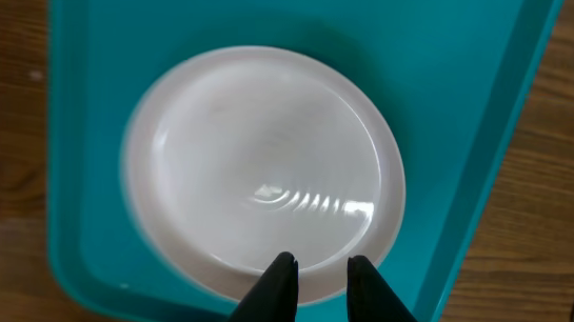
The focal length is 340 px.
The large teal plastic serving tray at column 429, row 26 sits 18 centimetres from the gripper's fingertips.
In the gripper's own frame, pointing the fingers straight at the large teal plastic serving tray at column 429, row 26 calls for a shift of 7 centimetres to the right and 5 centimetres up.
